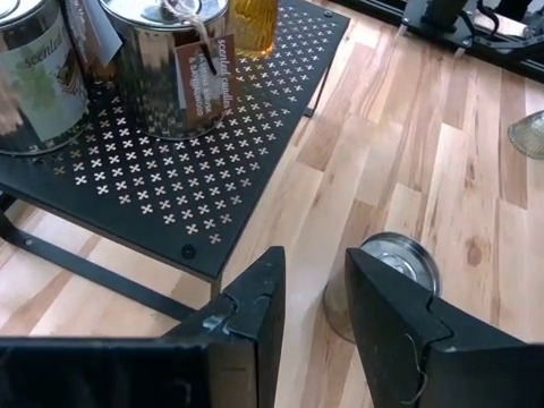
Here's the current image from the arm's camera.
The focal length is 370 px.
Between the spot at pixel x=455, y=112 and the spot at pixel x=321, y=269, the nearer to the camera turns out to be the spot at pixel x=321, y=269.
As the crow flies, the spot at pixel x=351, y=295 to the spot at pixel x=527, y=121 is 23.2 inches.
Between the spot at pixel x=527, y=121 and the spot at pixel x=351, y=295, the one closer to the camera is the spot at pixel x=351, y=295.
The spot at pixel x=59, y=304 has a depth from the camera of 13.0 inches.
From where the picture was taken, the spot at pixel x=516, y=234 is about 17.9 inches away.
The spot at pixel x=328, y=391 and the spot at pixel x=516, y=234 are 12.5 inches apart.
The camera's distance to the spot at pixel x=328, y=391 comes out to 12.9 inches.
